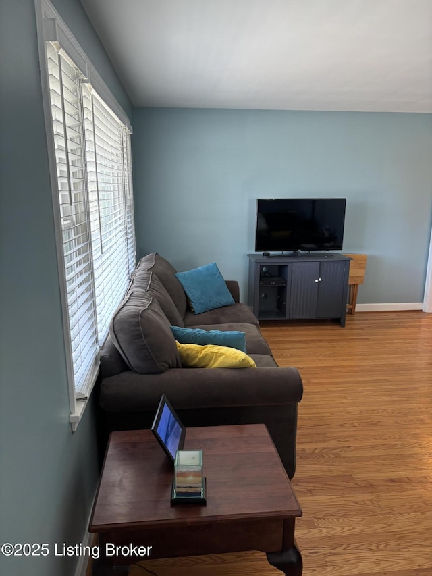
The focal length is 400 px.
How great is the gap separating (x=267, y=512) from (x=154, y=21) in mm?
2424

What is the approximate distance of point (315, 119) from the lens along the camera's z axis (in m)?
4.60

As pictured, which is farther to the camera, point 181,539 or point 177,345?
point 177,345

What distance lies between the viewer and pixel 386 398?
3.06 m

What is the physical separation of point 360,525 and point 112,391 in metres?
1.33

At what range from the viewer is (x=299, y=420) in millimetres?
2754

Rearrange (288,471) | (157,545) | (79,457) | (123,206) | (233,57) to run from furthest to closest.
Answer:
(123,206) → (233,57) → (288,471) → (79,457) → (157,545)

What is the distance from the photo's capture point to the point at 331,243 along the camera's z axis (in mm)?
4754

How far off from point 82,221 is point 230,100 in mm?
2873

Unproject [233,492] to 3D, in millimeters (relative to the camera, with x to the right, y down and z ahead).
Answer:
(59, 680, 1319)

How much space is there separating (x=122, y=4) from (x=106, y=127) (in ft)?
2.61

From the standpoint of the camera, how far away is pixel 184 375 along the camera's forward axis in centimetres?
189

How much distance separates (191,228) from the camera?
4.71 meters

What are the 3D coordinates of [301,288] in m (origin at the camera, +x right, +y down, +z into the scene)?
(0.98, 0.00, 4.54)

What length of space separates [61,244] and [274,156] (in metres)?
3.76

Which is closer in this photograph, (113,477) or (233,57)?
(113,477)

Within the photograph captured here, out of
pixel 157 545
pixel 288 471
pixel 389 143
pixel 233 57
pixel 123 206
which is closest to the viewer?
pixel 157 545

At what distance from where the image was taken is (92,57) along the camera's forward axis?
2.17 m

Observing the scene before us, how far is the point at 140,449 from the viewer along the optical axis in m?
1.53

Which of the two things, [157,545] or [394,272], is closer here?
[157,545]

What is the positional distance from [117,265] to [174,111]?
2.30 meters

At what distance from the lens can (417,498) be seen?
6.74 ft

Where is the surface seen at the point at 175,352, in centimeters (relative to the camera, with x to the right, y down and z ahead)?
(-21, 33, 202)
